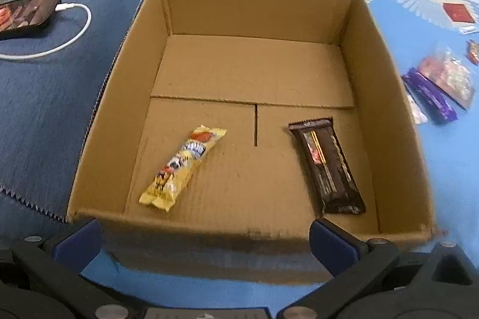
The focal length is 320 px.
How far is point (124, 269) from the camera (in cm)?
31.5
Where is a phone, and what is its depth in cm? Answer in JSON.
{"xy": [6, 19], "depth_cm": 31.2}
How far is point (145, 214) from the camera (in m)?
0.322
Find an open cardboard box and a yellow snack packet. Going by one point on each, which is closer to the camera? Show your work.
Open cardboard box: at (401, 96), depth ≈ 26.5 cm
Yellow snack packet: at (182, 167), depth ≈ 31.7 cm
Compare the depths: 26.5 < 31.7
Closer: open cardboard box
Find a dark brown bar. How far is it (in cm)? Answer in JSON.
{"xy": [327, 165], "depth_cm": 32.1}
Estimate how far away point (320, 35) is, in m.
0.444
